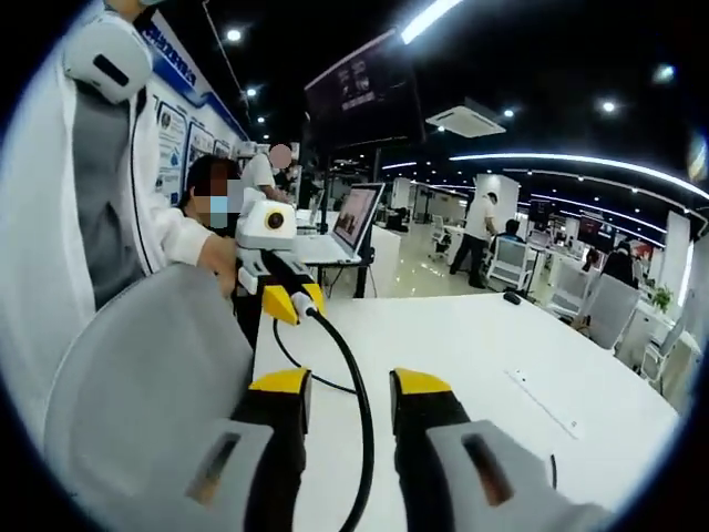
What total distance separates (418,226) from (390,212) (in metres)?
0.756

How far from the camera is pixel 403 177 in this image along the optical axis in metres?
5.221

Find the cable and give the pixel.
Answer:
(339, 340)

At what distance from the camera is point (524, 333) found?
63.2 centimetres

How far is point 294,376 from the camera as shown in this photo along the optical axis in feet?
0.318

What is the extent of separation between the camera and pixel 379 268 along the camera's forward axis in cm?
226.2

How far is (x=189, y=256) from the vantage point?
30.8cm

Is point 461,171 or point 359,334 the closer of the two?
point 359,334

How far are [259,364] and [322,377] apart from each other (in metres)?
0.134

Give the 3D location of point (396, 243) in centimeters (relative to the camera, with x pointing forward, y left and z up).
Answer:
(219.9, -40.9, 22.6)

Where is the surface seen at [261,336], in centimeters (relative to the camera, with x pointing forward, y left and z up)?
(51.6, 22.0, -16.8)

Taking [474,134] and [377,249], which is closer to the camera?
[377,249]

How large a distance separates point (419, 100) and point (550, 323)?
0.969 m

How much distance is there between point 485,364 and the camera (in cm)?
48.4

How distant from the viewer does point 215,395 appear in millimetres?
279

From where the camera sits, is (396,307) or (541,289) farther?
(541,289)

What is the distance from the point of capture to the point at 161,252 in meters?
0.280

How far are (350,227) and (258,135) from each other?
15.954 feet
